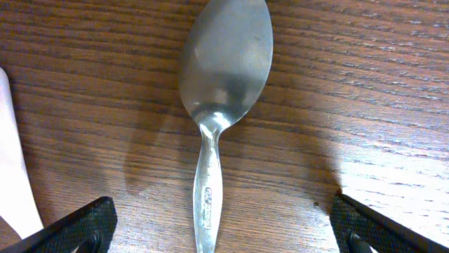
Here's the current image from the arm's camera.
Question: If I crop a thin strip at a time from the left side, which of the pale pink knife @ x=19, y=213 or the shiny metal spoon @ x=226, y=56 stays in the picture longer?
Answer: the shiny metal spoon

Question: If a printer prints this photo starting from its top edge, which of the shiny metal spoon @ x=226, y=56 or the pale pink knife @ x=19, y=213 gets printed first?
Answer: the shiny metal spoon

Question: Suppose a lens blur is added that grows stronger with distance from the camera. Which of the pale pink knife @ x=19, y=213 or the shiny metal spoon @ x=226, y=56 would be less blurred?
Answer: the shiny metal spoon

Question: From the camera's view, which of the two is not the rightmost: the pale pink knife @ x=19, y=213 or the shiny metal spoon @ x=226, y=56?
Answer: the pale pink knife

